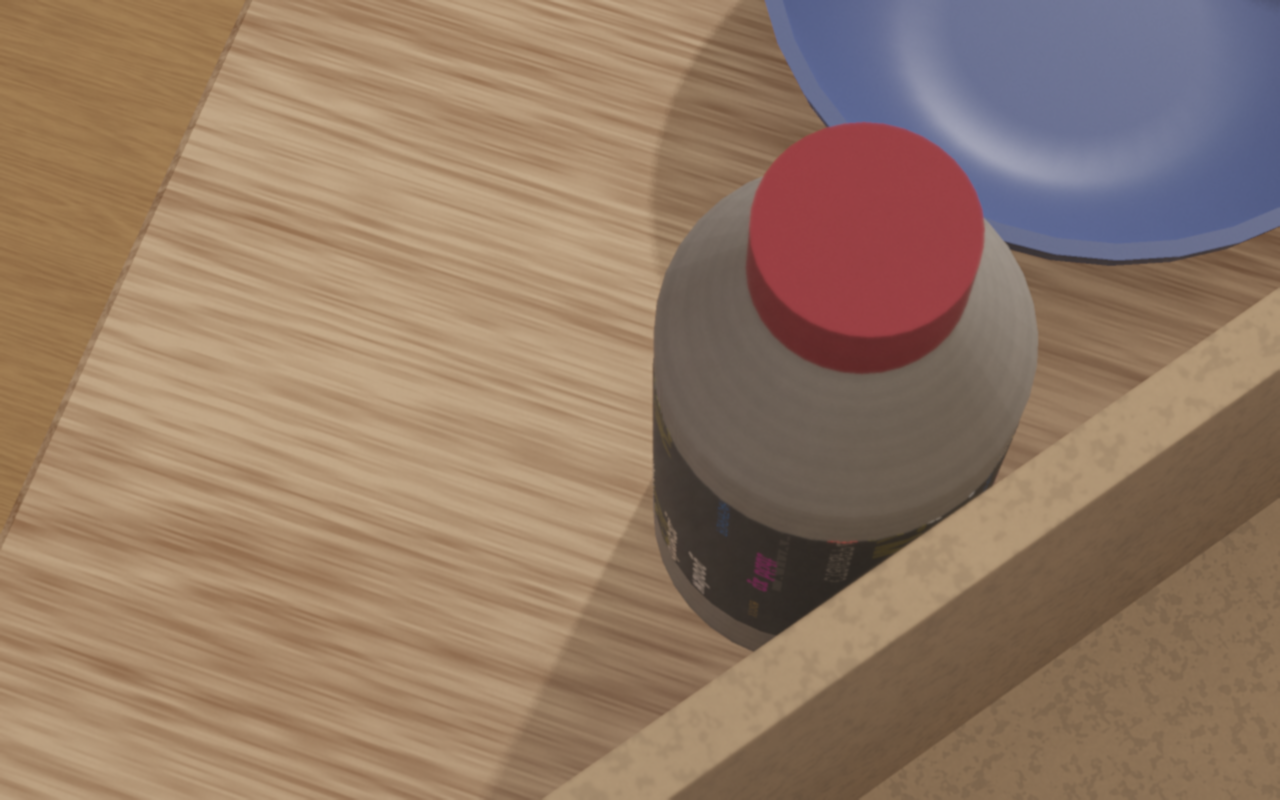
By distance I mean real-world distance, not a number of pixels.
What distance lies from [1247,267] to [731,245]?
142 mm

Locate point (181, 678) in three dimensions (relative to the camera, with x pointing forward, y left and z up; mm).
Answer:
(409, 77, -47)

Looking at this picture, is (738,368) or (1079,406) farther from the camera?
(1079,406)

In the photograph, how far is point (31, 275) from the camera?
1.29m

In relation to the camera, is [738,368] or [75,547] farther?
[75,547]

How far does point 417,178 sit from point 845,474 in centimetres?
14.2

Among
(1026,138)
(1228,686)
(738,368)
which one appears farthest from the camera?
(1026,138)

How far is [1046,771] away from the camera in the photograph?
40.0 centimetres

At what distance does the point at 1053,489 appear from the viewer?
0.29m

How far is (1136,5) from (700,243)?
0.15 metres

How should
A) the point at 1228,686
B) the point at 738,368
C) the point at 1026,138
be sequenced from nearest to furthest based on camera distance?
the point at 738,368, the point at 1228,686, the point at 1026,138

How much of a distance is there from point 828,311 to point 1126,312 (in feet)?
0.47

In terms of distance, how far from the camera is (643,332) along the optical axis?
431mm

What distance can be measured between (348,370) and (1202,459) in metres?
0.17

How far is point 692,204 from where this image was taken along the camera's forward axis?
0.44m

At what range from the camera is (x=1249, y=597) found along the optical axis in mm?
410

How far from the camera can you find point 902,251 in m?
0.31

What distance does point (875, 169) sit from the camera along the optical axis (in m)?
0.31

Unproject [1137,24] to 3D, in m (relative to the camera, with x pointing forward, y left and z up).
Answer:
(0.447, -0.092, 0.069)

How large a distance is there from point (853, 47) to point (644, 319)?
0.06 metres

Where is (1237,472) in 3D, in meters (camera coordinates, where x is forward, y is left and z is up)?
(0.355, -0.088, -0.011)

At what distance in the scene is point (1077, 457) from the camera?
11.63 inches
